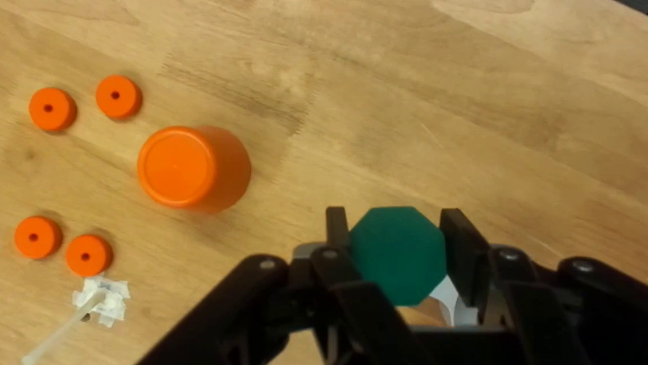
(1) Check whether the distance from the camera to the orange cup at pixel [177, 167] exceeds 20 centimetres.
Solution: yes
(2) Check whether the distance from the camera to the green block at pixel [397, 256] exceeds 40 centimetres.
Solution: no
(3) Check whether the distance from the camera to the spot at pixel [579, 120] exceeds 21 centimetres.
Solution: yes
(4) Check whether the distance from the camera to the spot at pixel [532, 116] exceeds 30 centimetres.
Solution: yes
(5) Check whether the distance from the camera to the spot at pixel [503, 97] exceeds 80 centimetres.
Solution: no
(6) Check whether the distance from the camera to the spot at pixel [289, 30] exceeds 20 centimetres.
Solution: yes
